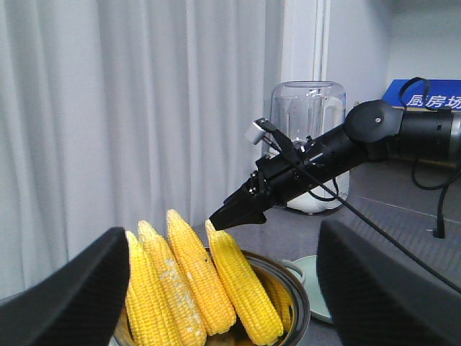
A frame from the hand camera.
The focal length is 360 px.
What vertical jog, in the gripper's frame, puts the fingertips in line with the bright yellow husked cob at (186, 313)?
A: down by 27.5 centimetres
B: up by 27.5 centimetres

A: down by 27.5 centimetres

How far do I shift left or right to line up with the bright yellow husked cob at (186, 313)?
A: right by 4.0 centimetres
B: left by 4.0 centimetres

B: left by 4.0 centimetres

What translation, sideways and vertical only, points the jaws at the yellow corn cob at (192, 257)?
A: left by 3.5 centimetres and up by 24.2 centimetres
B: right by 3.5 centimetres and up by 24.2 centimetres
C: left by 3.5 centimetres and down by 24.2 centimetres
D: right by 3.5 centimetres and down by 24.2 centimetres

C: left by 3.5 centimetres and down by 24.2 centimetres

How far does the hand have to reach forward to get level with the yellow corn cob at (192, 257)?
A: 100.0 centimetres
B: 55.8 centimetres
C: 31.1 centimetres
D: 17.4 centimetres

C: 31.1 centimetres

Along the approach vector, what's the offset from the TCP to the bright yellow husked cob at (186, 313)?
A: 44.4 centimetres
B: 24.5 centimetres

B: 24.5 centimetres

